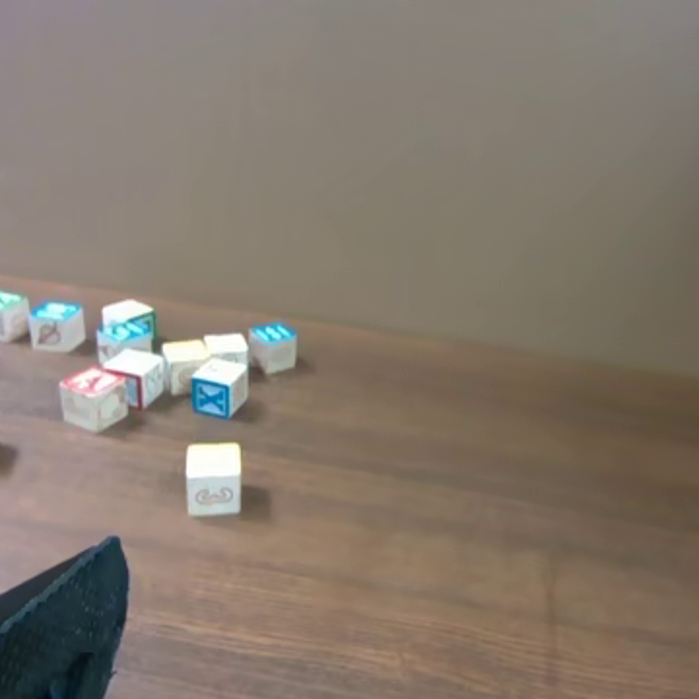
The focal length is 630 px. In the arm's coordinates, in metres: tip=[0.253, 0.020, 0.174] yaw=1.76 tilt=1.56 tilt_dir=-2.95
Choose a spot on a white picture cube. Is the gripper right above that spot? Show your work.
White picture cube: at (214, 459)
Spot straight below the gripper: below the picture
Error right in the picture: about -0.108 m
Error up in the picture: about 0.233 m
Picture right, in the arm's axes = (cos(yaw), sin(yaw)) = (cos(1.76), sin(1.76)) = (-0.188, 0.982)
Picture up, in the arm's axes = (-sin(yaw), cos(yaw)) = (-0.982, -0.188)
Move = error right * picture right + error up * picture up = -0.108 * (-0.188, 0.982) + 0.233 * (-0.982, -0.188) = (-0.209, -0.150) m
New position = tip + move = (0.253, 0.020) + (-0.209, -0.150) = (0.044, -0.130) m
Distance to move = sqrt((-0.209)^2 + (-0.150)^2) = 0.257 m
Lined up (within 0.02 m)? 0.257 >= 0.02, so no
